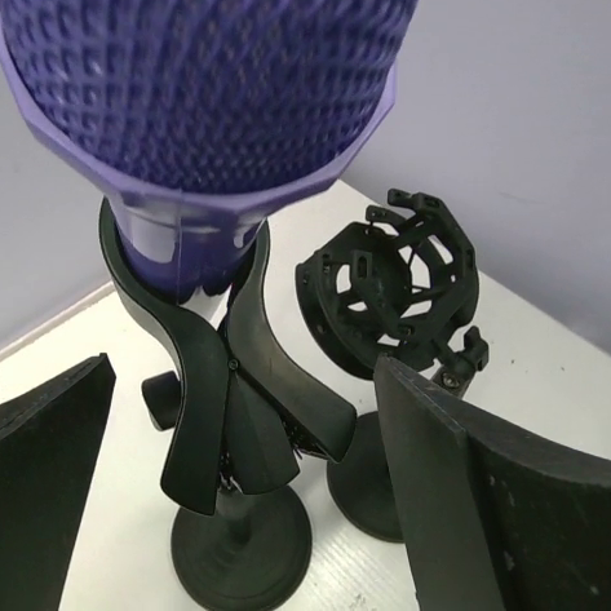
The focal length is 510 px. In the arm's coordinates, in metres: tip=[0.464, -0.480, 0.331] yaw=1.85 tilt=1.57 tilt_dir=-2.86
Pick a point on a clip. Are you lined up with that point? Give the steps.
Clip: at (222, 379)
Where the gripper would land if lowered vertically: (242, 370)
Gap right in the picture ≈ -0.005 m
Gap up in the picture ≈ -0.012 m
Picture right, in the arm's axes = (cos(yaw), sin(yaw)) = (cos(1.85), sin(1.85)) = (-0.276, 0.961)
Picture up, in the arm's axes = (-sin(yaw), cos(yaw)) = (-0.961, -0.276)
Move = gap right · picture right + gap up · picture up = -0.005 · (-0.276, 0.961) + (-0.012) · (-0.961, -0.276) = (0.013, -0.001) m
New position = tip + move = (0.464, -0.480) + (0.013, -0.001) = (0.477, -0.481) m
Length of the move = √(0.013² + (-0.001)²) = 0.013 m
Lined up (within 0.02 m)? 0.013 < 0.02, so yes
